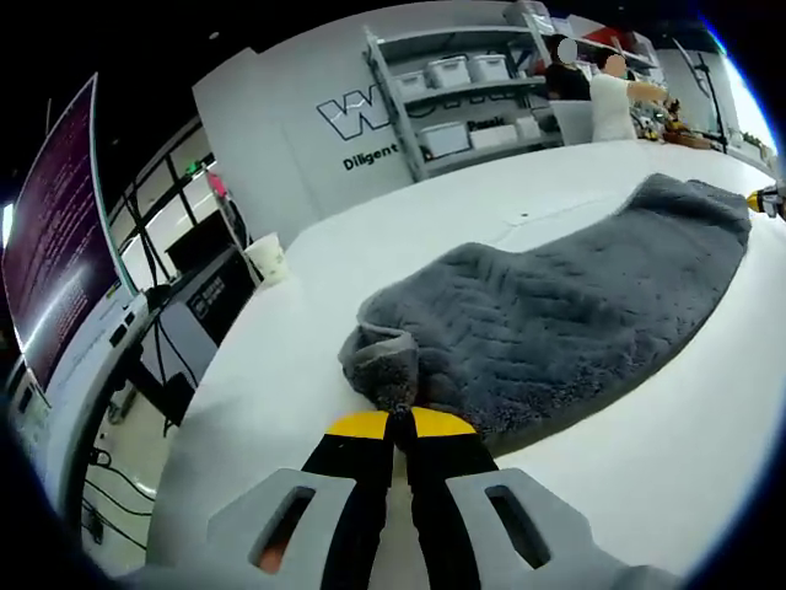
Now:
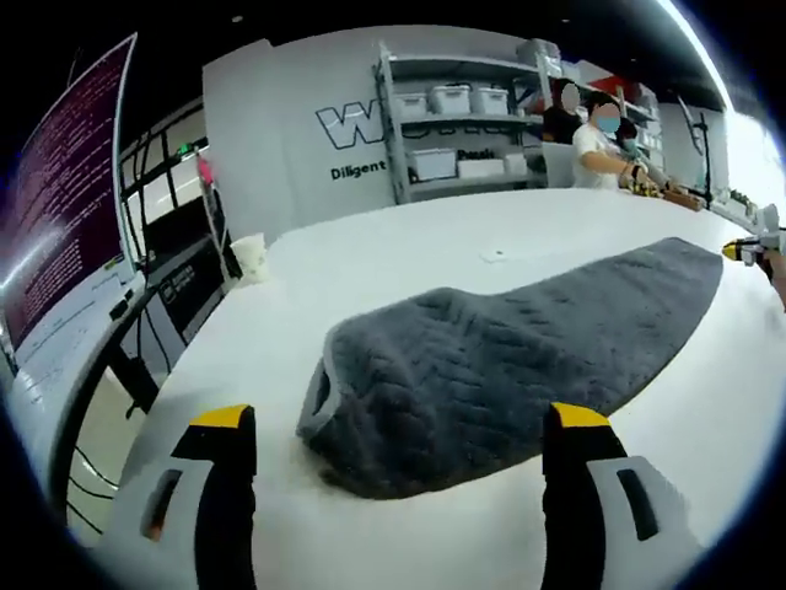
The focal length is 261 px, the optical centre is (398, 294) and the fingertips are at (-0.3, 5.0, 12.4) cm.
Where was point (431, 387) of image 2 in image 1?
[467, 347]
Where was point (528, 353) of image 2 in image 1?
[567, 306]
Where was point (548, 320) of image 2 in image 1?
[584, 270]
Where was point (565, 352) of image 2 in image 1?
[607, 301]
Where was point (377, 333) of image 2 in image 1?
[409, 301]
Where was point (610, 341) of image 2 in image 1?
[653, 287]
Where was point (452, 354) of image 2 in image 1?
[487, 313]
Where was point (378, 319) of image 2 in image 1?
[410, 285]
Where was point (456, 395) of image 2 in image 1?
[493, 353]
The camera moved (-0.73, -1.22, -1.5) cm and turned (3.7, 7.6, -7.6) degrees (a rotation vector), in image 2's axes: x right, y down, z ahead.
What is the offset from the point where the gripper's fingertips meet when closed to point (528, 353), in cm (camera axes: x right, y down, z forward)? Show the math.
Match in image 1: (567, 306)
Lens distortion: too large to triangulate
Estimated depth ≈ 17.2 cm
Right of the camera ≈ 9.6 cm
Down from the camera ≈ 4.3 cm
Offset = (right, down, depth) − fingertips = (9.6, 4.3, 17.2) − (-0.3, 5.0, 12.4) = (9.9, -0.7, 4.8) cm
Is that point where the fingertips would close? no
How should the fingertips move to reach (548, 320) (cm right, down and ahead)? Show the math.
Match in image 1: (584, 270)
Lens distortion: too large to triangulate
Estimated depth ≈ 21.0 cm
Right of the camera ≈ 13.7 cm
Down from the camera ≈ 2.3 cm
Offset = (right, down, depth) − fingertips = (13.7, 2.3, 21.0) − (-0.3, 5.0, 12.4) = (14.0, -2.7, 8.6) cm
Is that point where the fingertips would close? no
